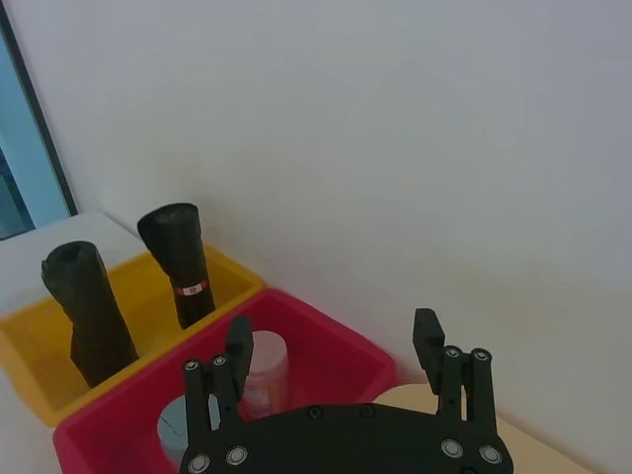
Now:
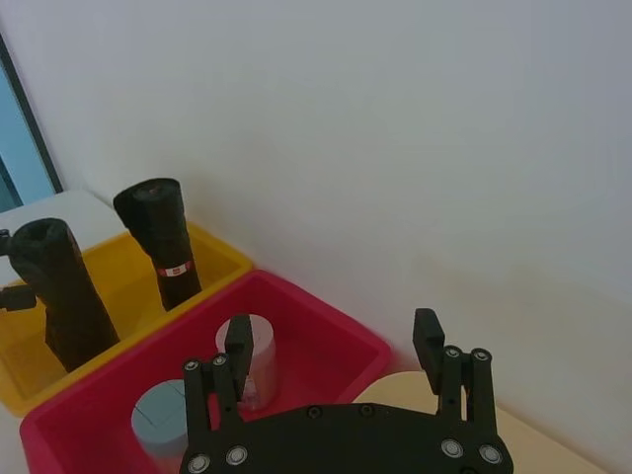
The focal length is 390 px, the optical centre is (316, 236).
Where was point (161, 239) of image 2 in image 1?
[179, 260]
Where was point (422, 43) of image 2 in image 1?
[420, 88]
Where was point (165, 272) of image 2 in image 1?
[182, 291]
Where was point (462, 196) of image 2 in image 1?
[459, 221]
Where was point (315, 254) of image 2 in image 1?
[324, 273]
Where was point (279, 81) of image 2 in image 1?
[292, 116]
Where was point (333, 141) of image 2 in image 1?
[341, 171]
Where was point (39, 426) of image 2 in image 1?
[69, 435]
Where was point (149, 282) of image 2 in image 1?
[167, 301]
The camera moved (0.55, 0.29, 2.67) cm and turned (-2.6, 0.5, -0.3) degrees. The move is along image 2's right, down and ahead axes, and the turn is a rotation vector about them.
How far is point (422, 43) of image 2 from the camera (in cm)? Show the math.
In image 1: (420, 88)
Lens distortion: small
Corrected for the turn = (420, 88) rotated by (2.6, -0.5, 0.3) degrees = (419, 68)
Disparity in y = 68 - 43 = 25 px
Pixels from centre = 68 - 236 = -168 px
Depth = (focal length * move down - pixels from centre * move ahead) / disparity = (390 * 0.29 - (-168) * 2.67) / 25 = (113.1 - (-448.56)) / 25 = 561.66 / 25 = 22.5 cm
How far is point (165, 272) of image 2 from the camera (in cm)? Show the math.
In image 1: (182, 291)
Lens distortion: small
Corrected for the turn = (182, 291) rotated by (2.6, -0.5, 0.3) degrees = (179, 272)
Disparity in x = 179 - 165 = 14 px
Pixels from centre = 179 - 316 = -137 px
Depth = (focal length * move right - pixels from centre * move ahead) / disparity = (390 * 0.55 - (-137) * 2.67) / 14 = (214.5 - (-365.79)) / 14 = 580.29 / 14 = 41.4 cm
